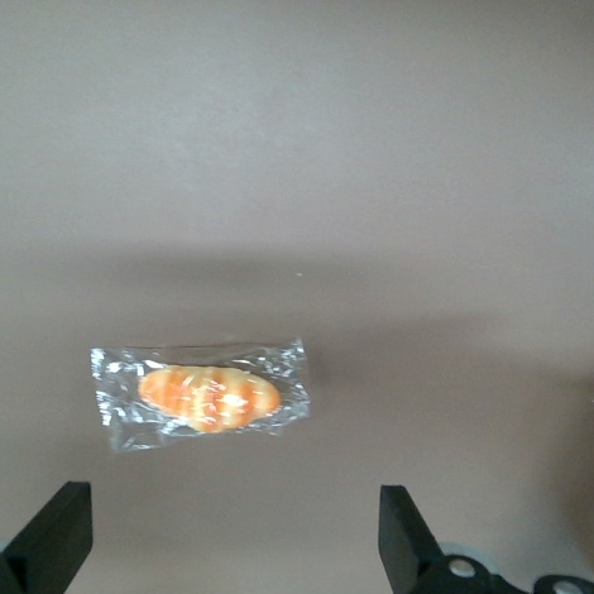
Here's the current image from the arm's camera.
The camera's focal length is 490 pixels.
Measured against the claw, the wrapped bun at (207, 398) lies left.
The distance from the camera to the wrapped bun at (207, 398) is 452mm.
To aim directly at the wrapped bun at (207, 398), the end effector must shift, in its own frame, down.
